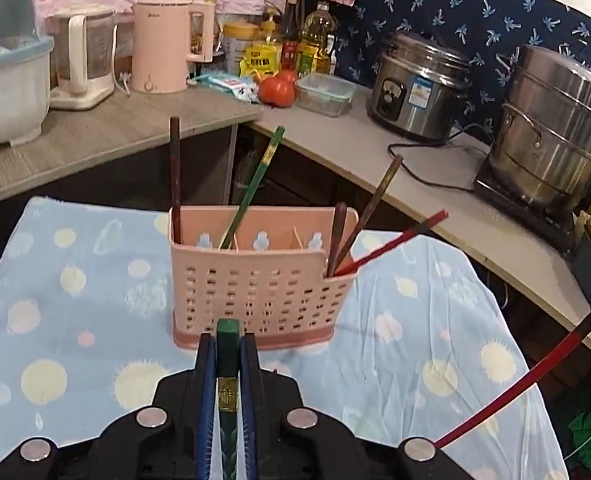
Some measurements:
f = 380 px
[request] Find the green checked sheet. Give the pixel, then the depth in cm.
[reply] I'd need a view that shows the green checked sheet, and this one doesn't.
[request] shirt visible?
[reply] no
